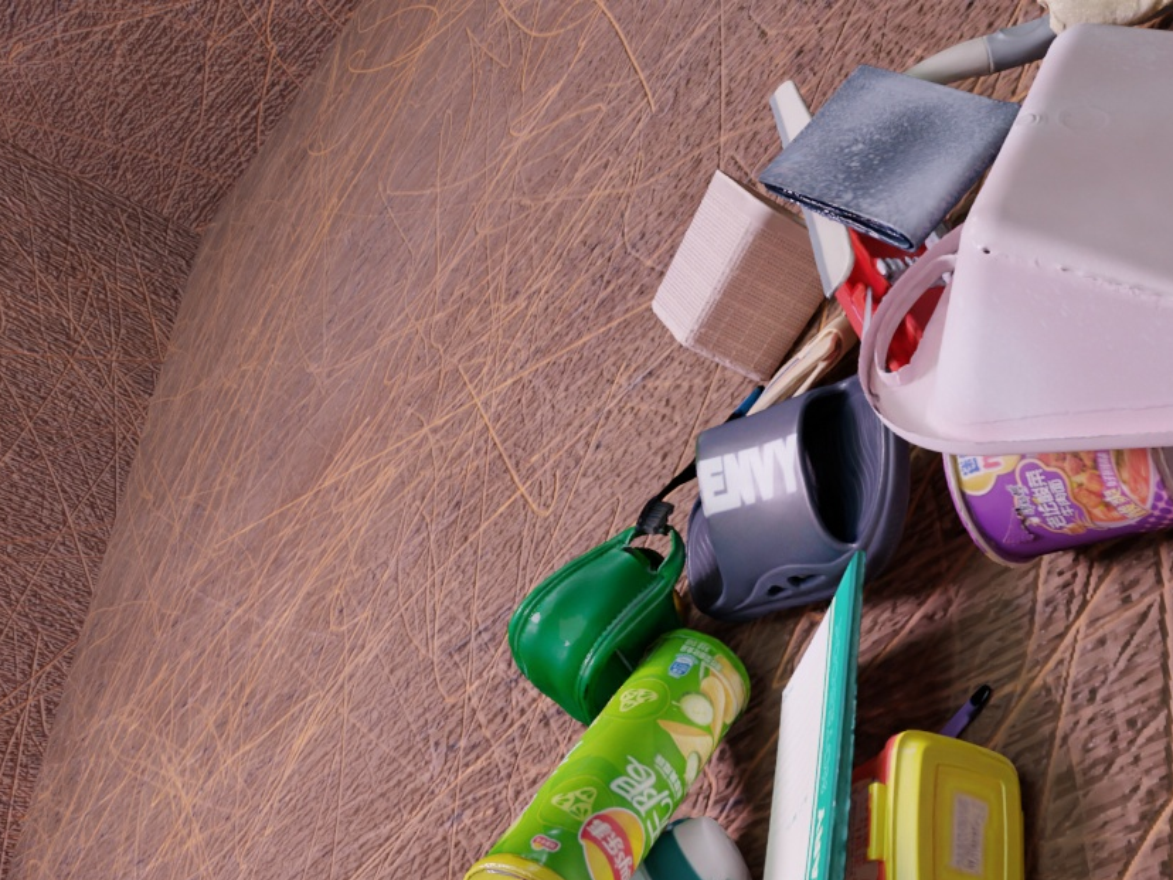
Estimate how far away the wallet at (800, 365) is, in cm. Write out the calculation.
Edge pixels: (835, 306), (749, 413)
Physical size ≈ 8.7 cm
Apparent size = √((835 − 749)² + (413 − 306)²) = 137 px
Focal length ≈ 1300 px
Depth = focal length × physical size / apparent size = 1300 × 8.7 / 137 = 82.6 cm
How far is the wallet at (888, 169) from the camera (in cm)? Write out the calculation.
Edge pixels: (760, 181), (1018, 105)
Physical size ≈ 14.4 cm
Apparent size = √((1018 − 760)² + (181 − 105)²) = 269 px
Depth = focal length × physical size / apparent size = 1300 × 14.4 / 269 = 69.6 cm
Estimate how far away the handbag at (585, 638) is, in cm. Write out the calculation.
Edge pixels: (677, 532), (535, 686)
Physical size ≈ 13.4 cm
Apparent size = √((677 − 535)² + (686 − 532)²) = 209 px
Depth = focal length × physical size / apparent size = 1300 × 13.4 / 209 = 83.3 cm
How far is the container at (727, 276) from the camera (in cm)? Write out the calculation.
Edge pixels: (779, 208), (706, 358)
Physical size ≈ 11.7 cm
Apparent size = √((779 − 706)² + (358 − 208)²) = 167 px
Depth = focal length × physical size / apparent size = 1300 × 11.7 / 167 = 91.1 cm
